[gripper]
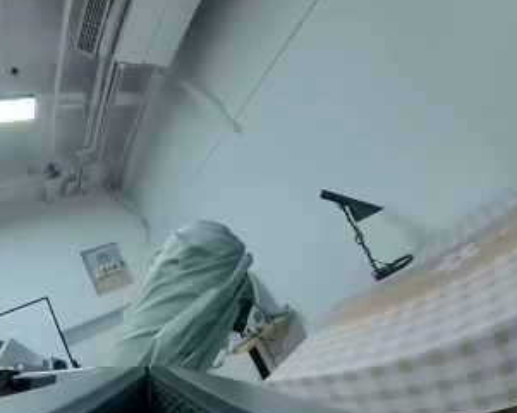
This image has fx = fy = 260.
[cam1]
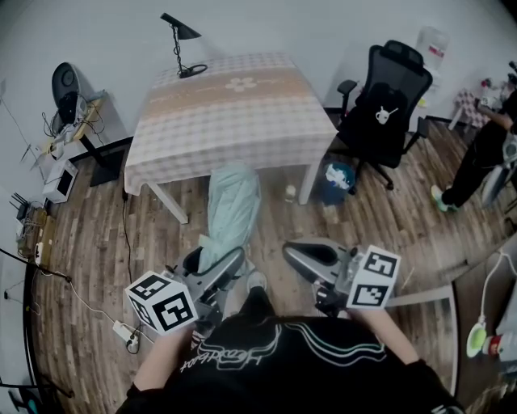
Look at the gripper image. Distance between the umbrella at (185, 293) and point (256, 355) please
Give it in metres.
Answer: 1.88 metres
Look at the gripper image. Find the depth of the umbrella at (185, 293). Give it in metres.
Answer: 0.16 metres
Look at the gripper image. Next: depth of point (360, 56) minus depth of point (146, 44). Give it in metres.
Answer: -0.22 metres
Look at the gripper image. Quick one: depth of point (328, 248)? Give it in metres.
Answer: 1.68 metres
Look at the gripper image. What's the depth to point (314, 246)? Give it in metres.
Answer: 1.73 metres
